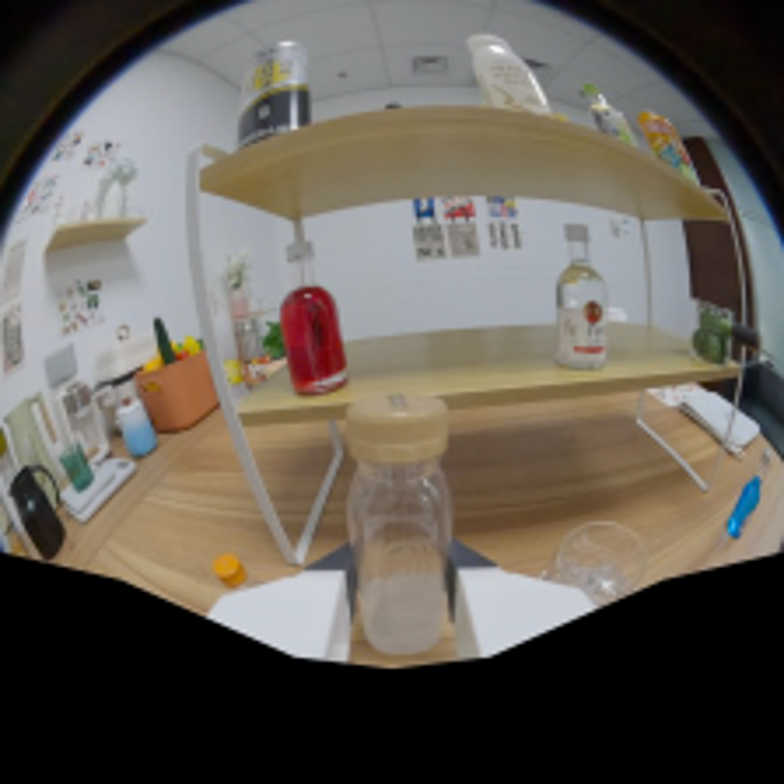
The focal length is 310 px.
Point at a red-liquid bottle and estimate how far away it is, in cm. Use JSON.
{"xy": [309, 313], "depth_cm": 17.5}
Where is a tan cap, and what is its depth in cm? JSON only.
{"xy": [386, 428], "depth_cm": 8.6}
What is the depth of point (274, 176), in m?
0.164
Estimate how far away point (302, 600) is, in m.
0.072
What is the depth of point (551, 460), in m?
0.341
